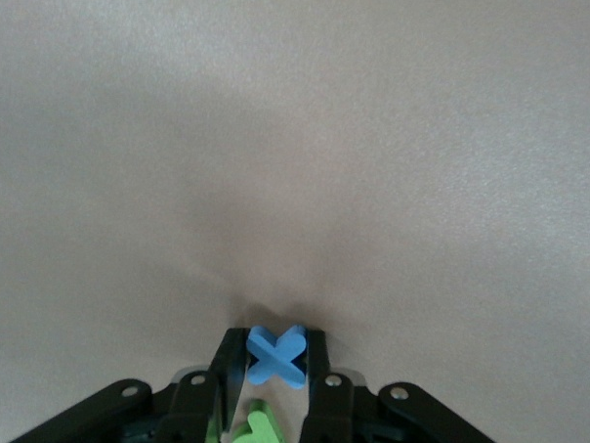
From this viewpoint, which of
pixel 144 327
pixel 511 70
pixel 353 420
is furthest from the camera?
pixel 144 327

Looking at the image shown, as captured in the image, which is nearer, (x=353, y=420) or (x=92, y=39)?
(x=353, y=420)

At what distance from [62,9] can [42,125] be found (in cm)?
4.4

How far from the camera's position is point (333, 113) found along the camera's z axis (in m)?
0.140

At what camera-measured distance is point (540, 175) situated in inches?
5.51

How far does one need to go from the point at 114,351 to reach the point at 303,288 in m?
0.087

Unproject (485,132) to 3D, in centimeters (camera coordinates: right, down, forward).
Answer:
(7.0, -3.3, 13.8)

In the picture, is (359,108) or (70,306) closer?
(359,108)

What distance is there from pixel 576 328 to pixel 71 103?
0.217 metres

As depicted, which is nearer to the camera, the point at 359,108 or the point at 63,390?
the point at 359,108

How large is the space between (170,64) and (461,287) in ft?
0.463

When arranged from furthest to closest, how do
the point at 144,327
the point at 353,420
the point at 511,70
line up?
the point at 144,327
the point at 511,70
the point at 353,420

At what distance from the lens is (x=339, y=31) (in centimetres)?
13.5

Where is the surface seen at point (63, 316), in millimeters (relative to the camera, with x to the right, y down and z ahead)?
(-100, 41, 161)

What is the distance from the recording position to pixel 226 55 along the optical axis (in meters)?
0.139

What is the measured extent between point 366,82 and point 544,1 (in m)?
0.066

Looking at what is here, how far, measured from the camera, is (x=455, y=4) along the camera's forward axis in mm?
132

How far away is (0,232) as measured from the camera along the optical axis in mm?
156

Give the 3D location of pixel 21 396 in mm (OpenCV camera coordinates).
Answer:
(-123, 79, 170)

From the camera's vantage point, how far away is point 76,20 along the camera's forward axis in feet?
0.459

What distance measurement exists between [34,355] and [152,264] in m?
0.071

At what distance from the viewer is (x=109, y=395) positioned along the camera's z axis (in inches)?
4.26

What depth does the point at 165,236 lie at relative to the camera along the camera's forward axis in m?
0.152
